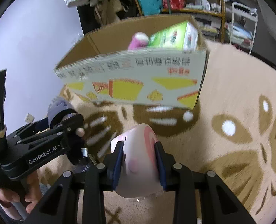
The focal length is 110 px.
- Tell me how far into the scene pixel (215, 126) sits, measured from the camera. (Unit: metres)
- 0.15 m
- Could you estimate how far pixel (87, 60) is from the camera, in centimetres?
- 13 cm
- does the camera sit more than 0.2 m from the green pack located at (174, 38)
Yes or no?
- no
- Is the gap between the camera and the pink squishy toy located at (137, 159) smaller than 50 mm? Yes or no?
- no
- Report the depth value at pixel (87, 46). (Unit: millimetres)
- 235 mm
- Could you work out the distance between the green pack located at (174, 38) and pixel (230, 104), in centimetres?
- 15 cm
